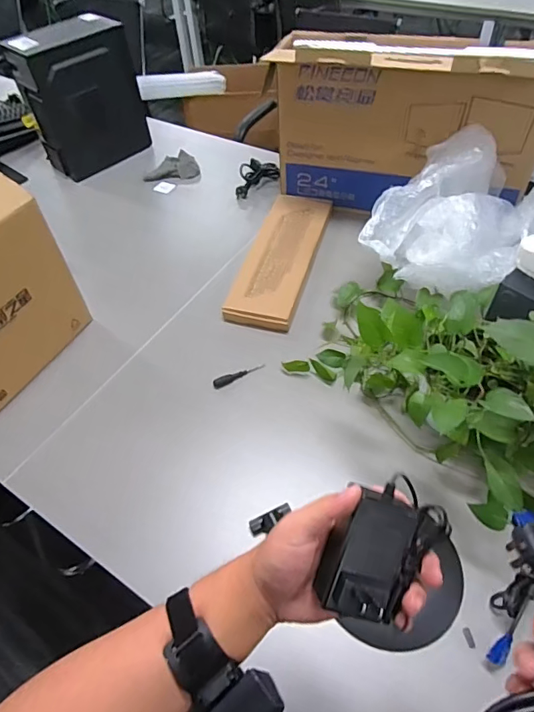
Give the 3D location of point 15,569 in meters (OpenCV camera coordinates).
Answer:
(-0.741, 0.630, 1.376)

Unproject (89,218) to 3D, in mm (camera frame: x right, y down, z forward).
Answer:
(-549, -424, 1443)

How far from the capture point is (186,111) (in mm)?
2226

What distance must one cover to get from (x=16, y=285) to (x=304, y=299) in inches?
22.80

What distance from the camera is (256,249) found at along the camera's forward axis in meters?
1.153

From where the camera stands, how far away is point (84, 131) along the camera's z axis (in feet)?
4.549

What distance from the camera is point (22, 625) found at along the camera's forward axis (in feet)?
4.347

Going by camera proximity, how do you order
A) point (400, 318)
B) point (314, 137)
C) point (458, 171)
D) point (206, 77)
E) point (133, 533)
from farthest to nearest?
point (206, 77) > point (314, 137) > point (458, 171) > point (133, 533) > point (400, 318)

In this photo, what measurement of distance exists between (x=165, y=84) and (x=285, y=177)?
3.614 ft

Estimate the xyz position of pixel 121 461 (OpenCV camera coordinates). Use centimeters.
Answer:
(-27.3, 19.7, 87.5)

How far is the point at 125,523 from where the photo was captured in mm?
845

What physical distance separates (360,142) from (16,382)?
0.953 m

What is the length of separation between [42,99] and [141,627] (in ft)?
4.708

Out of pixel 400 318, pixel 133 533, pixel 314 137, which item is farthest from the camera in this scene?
pixel 314 137

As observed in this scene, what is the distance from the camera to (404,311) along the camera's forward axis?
72.0 cm

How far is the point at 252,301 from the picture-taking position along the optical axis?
104.1cm

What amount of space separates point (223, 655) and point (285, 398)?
23.59 inches

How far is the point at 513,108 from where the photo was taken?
969 mm

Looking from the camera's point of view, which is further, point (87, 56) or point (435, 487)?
point (87, 56)

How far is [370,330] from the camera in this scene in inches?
25.82

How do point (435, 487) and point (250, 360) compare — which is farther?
point (250, 360)

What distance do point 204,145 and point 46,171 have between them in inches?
20.23
